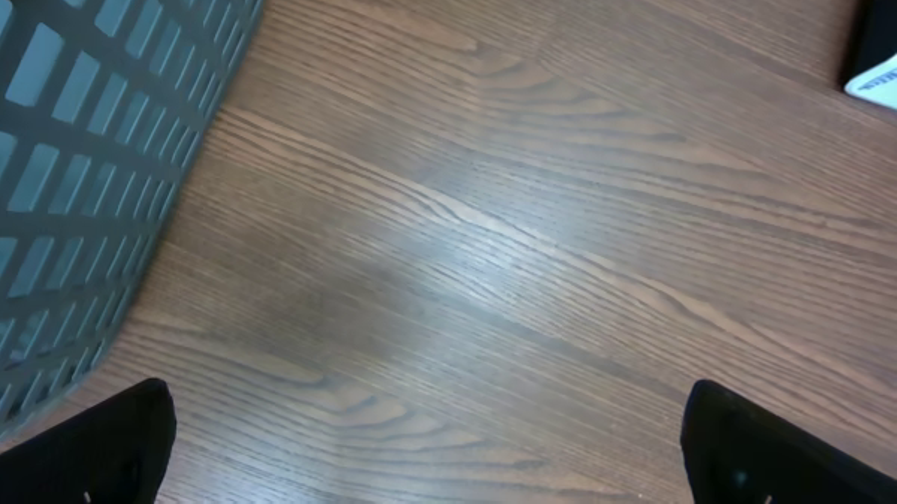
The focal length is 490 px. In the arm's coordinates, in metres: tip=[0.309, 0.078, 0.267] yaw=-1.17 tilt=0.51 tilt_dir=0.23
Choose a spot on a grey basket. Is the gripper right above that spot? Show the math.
Grey basket: pixel (91, 50)
Going straight down, the gripper lands at: (383, 298)
Gap right in the picture ≈ -0.114 m
Gap up in the picture ≈ 0.105 m
Picture right, in the arm's axes = (cos(yaw), sin(yaw)) = (cos(-1.17), sin(-1.17)) = (0.390, -0.921)
Picture up, in the arm's axes = (-sin(yaw), cos(yaw)) = (0.921, 0.390)
Move = gap right × picture right + gap up × picture up = -0.114 × (0.390, -0.921) + 0.105 × (0.921, 0.390) = (0.052, 0.146) m
Goal = tip + move = (0.309, 0.078) + (0.052, 0.146) = (0.361, 0.224) m
Length of the move = √(0.052² + 0.146²) = 0.155 m
Lined up (within 0.02 m)? 0.155 ≥ 0.02, so no
